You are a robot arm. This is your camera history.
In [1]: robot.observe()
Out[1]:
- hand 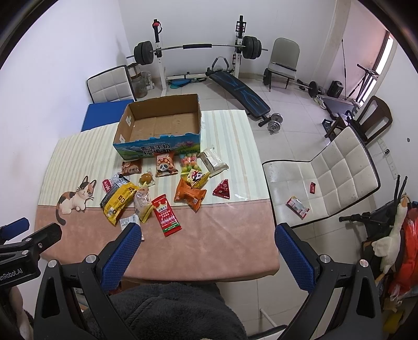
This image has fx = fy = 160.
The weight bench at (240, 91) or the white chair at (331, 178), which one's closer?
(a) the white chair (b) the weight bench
a
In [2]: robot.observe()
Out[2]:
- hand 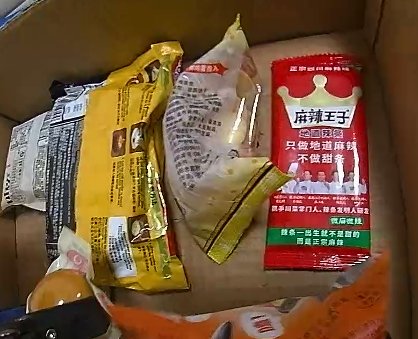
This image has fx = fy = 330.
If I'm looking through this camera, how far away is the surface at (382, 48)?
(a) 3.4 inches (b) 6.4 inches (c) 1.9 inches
b
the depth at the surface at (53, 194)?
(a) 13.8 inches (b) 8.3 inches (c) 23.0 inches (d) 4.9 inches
b
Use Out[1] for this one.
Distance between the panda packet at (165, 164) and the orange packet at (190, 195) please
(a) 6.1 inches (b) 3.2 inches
a
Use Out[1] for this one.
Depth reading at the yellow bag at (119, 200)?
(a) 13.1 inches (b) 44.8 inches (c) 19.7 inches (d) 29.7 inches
c
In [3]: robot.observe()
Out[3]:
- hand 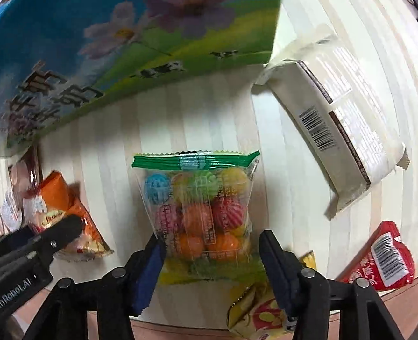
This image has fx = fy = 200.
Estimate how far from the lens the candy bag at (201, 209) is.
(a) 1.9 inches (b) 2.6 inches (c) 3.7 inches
c
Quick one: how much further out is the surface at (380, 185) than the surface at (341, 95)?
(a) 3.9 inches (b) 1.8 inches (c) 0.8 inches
c
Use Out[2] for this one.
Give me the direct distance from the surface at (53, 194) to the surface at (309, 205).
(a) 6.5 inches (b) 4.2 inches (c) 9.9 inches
a
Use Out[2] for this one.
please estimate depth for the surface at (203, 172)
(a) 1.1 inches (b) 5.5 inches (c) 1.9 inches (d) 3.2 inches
b
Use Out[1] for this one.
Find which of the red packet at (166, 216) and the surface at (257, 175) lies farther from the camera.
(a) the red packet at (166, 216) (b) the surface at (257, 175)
b
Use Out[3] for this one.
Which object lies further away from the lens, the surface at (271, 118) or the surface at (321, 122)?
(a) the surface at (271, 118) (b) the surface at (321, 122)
a
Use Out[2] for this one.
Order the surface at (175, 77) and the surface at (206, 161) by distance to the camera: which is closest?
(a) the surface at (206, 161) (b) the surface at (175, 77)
a
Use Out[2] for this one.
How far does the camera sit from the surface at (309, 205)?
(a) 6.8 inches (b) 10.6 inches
a
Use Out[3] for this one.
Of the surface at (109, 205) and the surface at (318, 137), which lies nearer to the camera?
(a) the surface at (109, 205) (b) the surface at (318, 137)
b
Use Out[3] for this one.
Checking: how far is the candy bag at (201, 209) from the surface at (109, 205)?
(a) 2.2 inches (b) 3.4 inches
b
